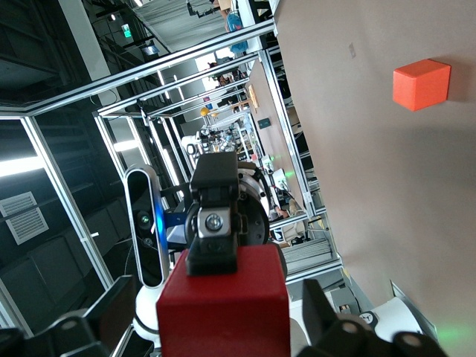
The red block at column 227, row 315 within 0.01 metres of the fingers' ends? True or false?
false
Going 0.09 metres along the direction the fingers point: short of the orange cube at column 422, row 81 still? True or false?
true
which way to nudge the arm for the orange cube at column 422, row 81, left or right
right
you need to point at the orange cube at column 422, row 81 - up or down in your camera picture?
up
